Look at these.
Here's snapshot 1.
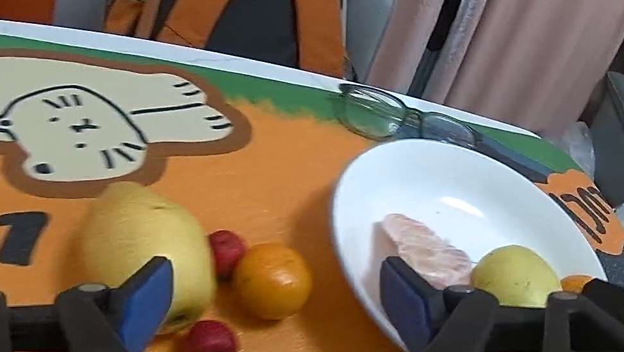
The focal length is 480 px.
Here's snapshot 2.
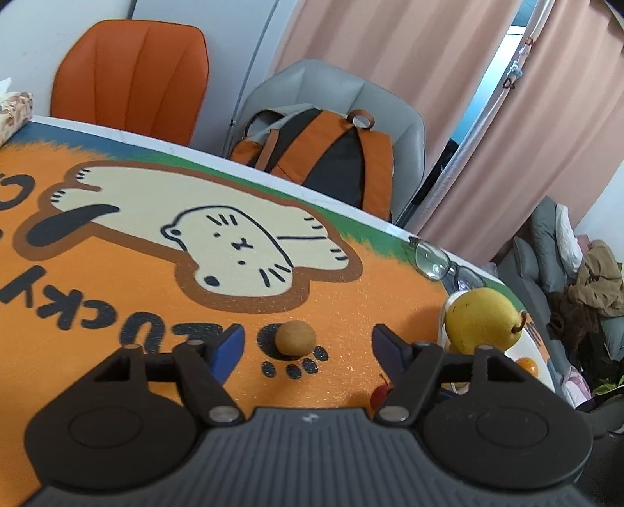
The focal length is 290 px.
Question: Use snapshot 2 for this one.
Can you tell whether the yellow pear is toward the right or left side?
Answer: right

